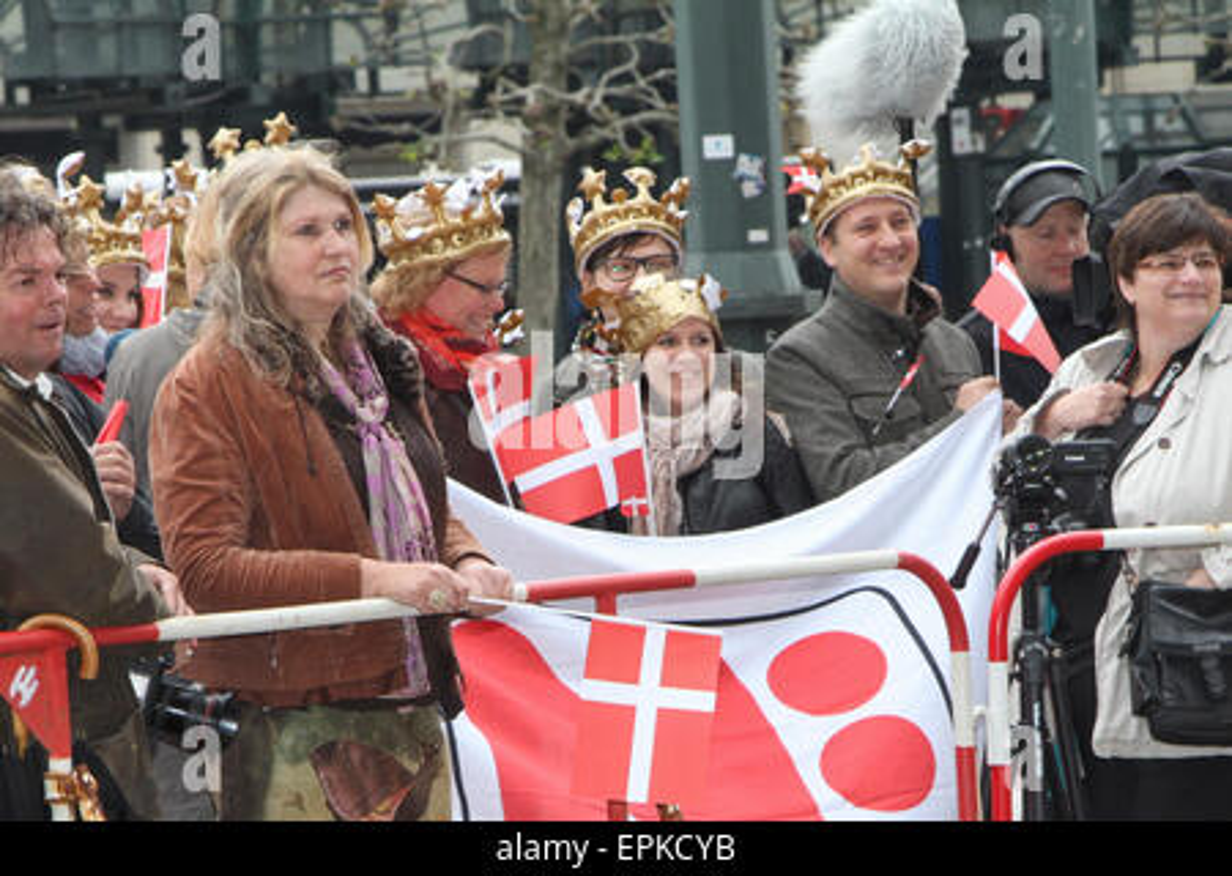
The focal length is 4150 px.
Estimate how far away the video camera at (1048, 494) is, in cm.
1018.0
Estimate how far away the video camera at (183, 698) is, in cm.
881.2
